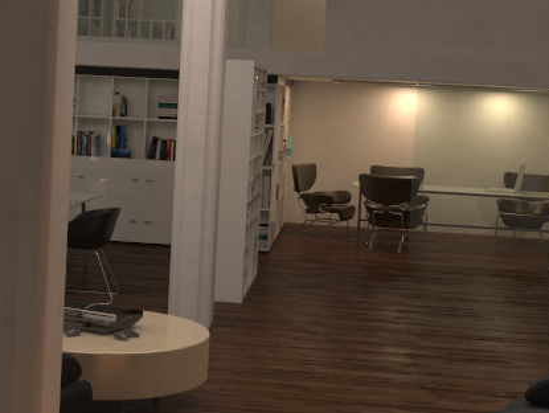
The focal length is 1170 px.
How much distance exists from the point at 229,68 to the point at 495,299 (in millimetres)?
4384

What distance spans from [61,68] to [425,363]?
6.36m

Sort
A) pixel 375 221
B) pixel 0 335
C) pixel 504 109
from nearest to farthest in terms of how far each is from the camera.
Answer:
pixel 0 335
pixel 504 109
pixel 375 221

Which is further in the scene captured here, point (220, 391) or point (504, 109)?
point (504, 109)

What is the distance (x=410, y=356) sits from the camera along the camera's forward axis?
1094cm

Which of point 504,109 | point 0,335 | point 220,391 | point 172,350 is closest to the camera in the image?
point 0,335

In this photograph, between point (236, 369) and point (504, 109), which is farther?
point (504, 109)

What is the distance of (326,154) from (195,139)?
1045 centimetres

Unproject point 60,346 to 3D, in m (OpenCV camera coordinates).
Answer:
(-1.00, 0.65, 5.44)

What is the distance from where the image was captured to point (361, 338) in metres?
11.6

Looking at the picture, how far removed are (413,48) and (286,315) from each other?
22.2 feet

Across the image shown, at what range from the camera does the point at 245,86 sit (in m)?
13.0

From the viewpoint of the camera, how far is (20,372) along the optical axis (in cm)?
513

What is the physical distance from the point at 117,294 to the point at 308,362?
137 inches

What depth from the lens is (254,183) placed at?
1445 cm

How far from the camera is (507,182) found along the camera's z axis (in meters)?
17.0

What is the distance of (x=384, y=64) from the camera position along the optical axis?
1659cm

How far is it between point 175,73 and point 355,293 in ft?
16.9

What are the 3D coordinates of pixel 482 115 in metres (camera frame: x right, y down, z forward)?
(2.98, -1.31, 16.97)

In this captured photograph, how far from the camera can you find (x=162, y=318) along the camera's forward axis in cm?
908

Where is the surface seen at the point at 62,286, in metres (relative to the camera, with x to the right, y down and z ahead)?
(-0.98, 0.37, 5.42)

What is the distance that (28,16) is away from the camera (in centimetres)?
499
